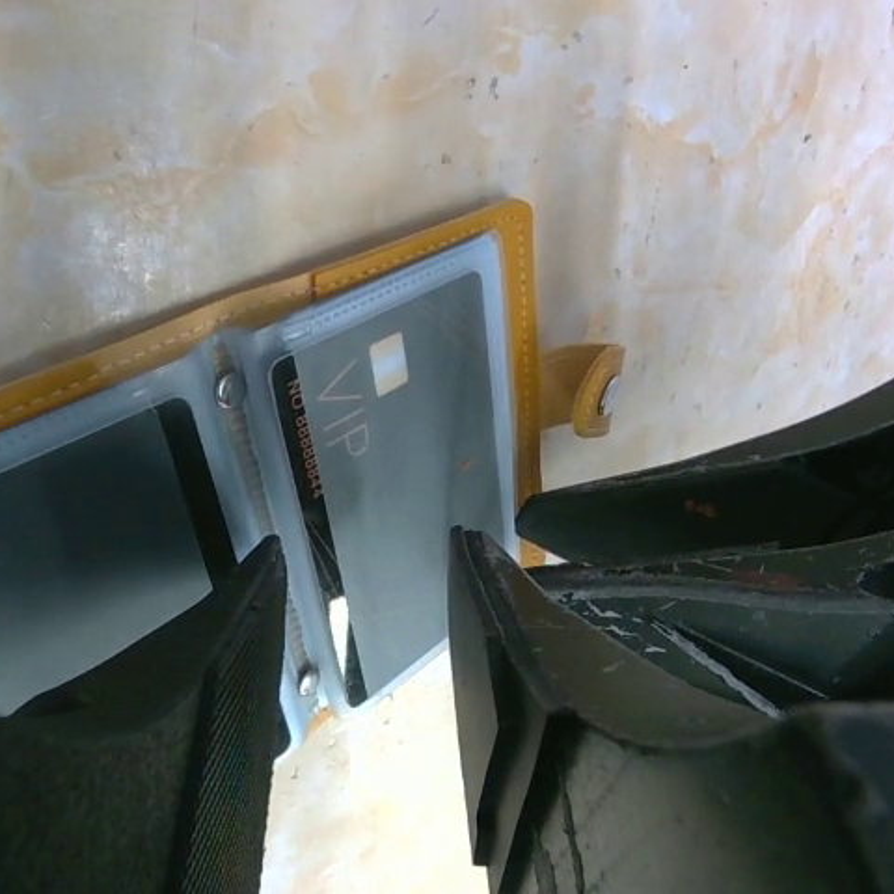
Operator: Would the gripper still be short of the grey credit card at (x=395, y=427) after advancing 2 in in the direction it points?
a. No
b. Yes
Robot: a
